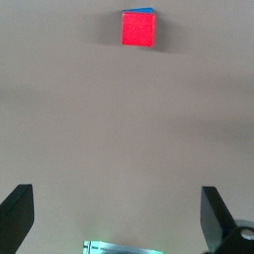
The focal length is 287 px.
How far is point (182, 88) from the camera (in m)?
0.565
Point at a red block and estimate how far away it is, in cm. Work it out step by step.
Position in the image: (138, 29)
Endpoints: (138, 12), (138, 45)
Size in pixels = 45 - 12 = 33 px
Actual size ≈ 4.9 cm
Distance = focal length × actual size / size in pixels = 287 × 4.9 / 33 = 42.6 cm
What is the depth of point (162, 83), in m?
0.564
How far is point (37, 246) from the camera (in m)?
0.696
